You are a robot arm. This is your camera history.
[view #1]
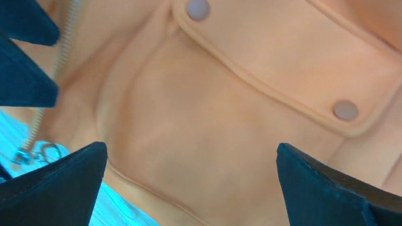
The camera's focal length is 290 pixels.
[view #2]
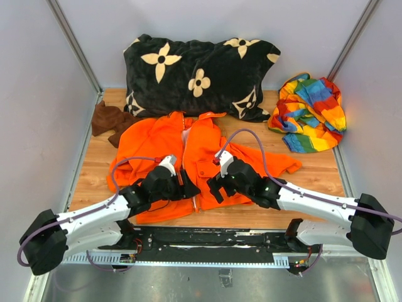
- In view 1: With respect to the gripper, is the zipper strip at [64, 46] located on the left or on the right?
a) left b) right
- a
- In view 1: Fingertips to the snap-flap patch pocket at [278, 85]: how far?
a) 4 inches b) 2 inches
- a
